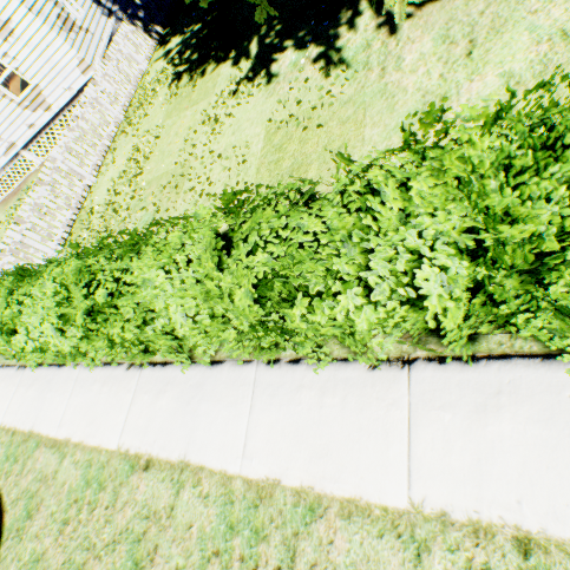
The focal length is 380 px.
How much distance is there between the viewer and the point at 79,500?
5.33 m

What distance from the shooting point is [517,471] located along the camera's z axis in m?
2.75

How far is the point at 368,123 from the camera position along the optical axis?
521 cm

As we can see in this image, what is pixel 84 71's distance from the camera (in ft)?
42.8

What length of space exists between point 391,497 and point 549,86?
3072 mm

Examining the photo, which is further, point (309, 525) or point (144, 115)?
point (144, 115)

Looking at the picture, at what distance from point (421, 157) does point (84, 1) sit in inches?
716

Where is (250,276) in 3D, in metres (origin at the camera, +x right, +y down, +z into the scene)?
(-0.23, -0.07, 2.58)

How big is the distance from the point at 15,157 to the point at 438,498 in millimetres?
18895

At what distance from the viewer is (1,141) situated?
1471 cm

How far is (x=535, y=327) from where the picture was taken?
2.56 m

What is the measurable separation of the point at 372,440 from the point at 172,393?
284cm

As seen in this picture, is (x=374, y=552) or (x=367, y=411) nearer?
(x=374, y=552)

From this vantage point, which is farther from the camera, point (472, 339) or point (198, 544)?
point (198, 544)

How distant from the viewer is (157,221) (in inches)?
148

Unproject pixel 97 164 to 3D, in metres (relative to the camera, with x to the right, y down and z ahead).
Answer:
(-5.76, -3.74, 11.42)

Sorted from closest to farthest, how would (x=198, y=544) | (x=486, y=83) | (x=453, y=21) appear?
(x=198, y=544)
(x=486, y=83)
(x=453, y=21)

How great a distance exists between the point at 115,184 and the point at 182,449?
7633 millimetres

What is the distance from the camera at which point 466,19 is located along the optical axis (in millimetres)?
4923

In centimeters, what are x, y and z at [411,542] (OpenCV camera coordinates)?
(95, 191, 296)

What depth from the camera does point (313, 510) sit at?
3.47 metres

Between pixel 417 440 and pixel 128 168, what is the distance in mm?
9449

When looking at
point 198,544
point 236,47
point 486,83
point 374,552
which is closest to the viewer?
point 374,552
